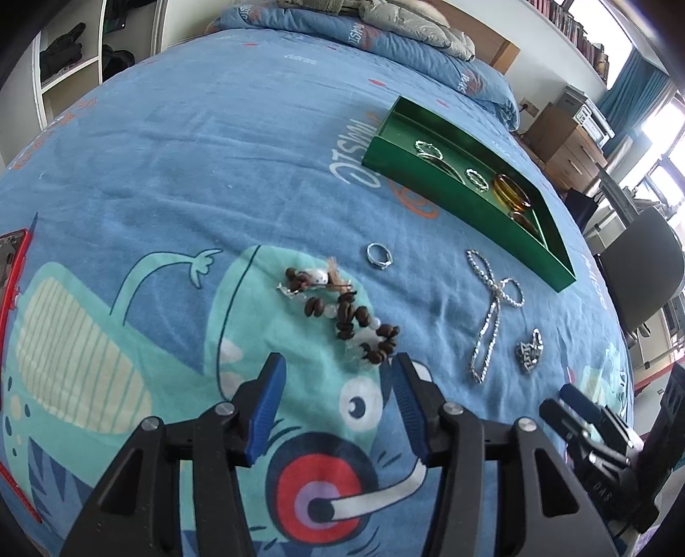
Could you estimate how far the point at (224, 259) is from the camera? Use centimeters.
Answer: approx. 14.8 cm
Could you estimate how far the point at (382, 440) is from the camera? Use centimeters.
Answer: approx. 13.1 cm
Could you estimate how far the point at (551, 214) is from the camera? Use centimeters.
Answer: approx. 31.0 cm
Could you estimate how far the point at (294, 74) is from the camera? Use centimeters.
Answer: approx. 34.1 cm
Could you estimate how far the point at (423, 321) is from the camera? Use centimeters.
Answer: approx. 17.2 cm
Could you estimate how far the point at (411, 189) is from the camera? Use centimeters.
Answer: approx. 23.5 cm
